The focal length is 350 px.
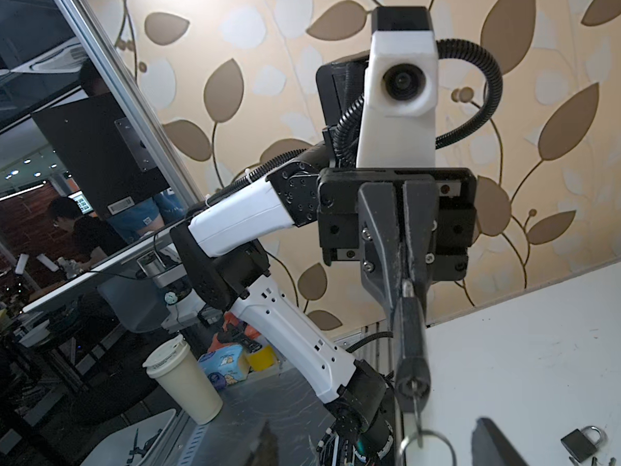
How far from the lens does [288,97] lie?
2.305 ft

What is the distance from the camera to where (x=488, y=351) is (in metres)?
0.608

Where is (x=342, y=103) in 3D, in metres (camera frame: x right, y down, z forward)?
(0.028, -0.100, 0.288)

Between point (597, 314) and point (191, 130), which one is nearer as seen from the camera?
point (597, 314)

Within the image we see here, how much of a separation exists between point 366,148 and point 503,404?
0.507m

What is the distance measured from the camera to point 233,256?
1.668 ft

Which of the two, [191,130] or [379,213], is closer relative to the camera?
[379,213]

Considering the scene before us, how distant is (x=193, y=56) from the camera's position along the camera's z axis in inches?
28.08

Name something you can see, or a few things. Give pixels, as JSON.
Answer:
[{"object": "ring", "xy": [424, 457]}]

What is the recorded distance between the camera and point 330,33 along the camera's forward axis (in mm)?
646

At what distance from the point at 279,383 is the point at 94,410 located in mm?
1059

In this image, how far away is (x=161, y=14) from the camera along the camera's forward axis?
2.293ft

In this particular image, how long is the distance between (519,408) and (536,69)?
0.563 m

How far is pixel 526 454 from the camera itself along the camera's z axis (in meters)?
0.433

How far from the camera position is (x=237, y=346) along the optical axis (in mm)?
982

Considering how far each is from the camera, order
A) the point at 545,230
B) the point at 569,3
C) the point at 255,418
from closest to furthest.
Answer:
the point at 569,3, the point at 545,230, the point at 255,418

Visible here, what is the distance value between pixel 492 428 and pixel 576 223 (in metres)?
0.803

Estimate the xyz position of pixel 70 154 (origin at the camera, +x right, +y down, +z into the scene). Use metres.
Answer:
(-0.483, -0.151, 0.833)
